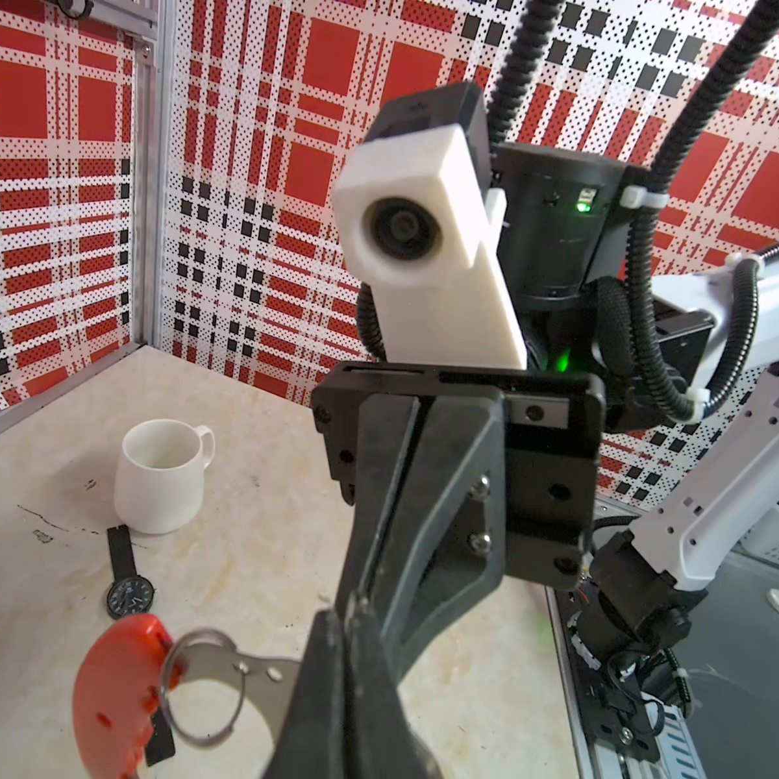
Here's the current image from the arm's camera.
### How wide is the white mug, for grasping purposes in centimetres?
8.8

### Between the white mug at (167, 450) and the black wristwatch at (128, 598), what's the distance in centimetres?
15.1

